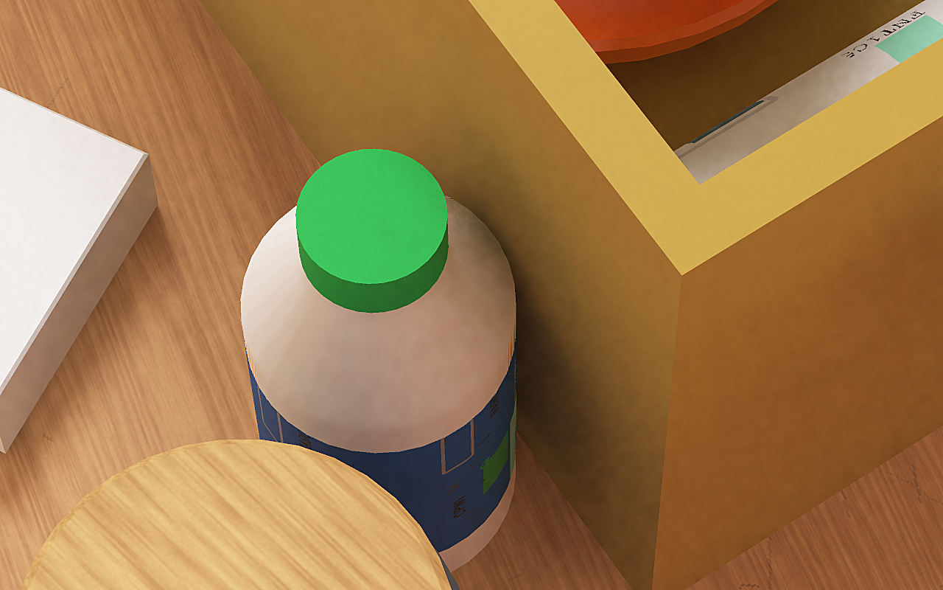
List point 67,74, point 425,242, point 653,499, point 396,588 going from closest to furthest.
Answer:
1. point 396,588
2. point 425,242
3. point 653,499
4. point 67,74

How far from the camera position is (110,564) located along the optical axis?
0.653 m

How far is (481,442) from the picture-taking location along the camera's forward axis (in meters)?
0.749

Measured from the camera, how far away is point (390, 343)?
2.326 feet

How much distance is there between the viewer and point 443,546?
0.784 m

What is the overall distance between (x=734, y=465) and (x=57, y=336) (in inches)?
6.55

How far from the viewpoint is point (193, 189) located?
84.4cm

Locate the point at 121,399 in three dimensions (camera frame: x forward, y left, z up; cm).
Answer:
(82.0, 8.1, -2.4)

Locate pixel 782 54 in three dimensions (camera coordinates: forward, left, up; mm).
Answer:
(855, -75, 58)

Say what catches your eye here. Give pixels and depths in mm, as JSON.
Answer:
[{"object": "bottle", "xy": [390, 343], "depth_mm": 709}]

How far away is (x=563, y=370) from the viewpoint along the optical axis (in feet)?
2.461

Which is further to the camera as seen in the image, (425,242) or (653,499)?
(653,499)

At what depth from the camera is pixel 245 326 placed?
729mm

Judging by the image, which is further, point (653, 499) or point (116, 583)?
point (653, 499)

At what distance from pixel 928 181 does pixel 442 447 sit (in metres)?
0.122

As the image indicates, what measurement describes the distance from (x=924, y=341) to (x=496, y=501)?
4.04 inches

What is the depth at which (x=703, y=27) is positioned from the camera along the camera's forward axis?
81.4cm

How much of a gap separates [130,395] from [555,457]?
10.2 cm
